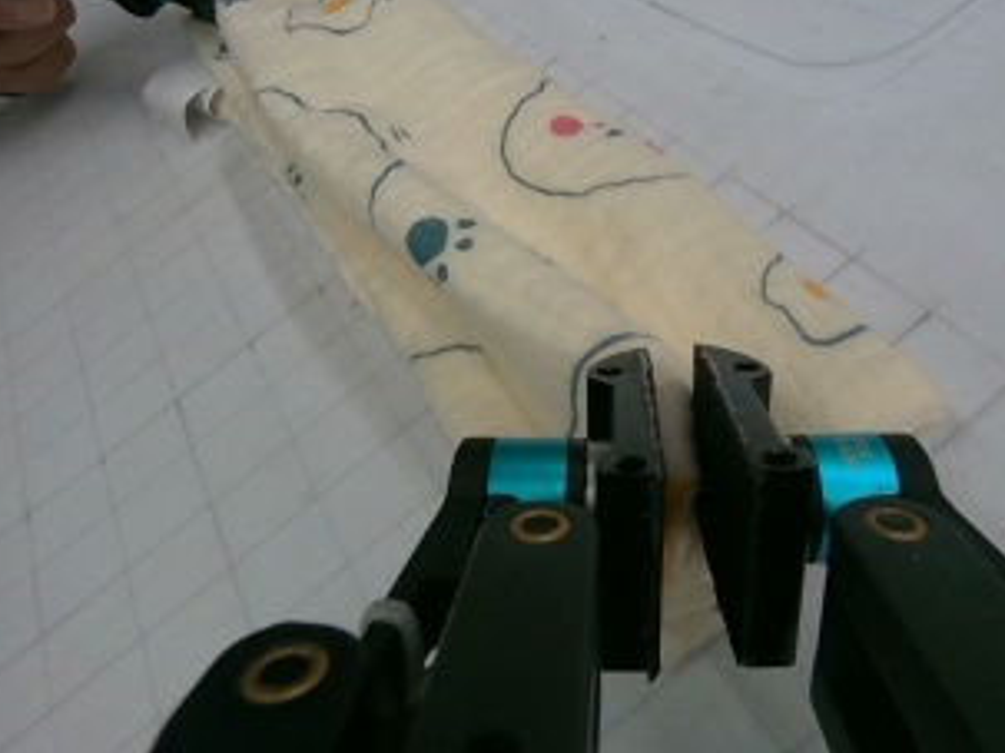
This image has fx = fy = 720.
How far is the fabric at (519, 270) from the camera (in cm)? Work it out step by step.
Physical size ≈ 7.5 cm
Opposite edges: (419, 369), (648, 143)
Size in pixels = √((648 − 419)² + (369 − 143)²) = 322 px
Depth = focal length × physical size ÷ size in pixels = 720 × 7.5 ÷ 322 = 16.8 cm
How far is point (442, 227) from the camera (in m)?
0.164
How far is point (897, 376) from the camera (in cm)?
11.5
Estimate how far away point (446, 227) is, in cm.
16.4
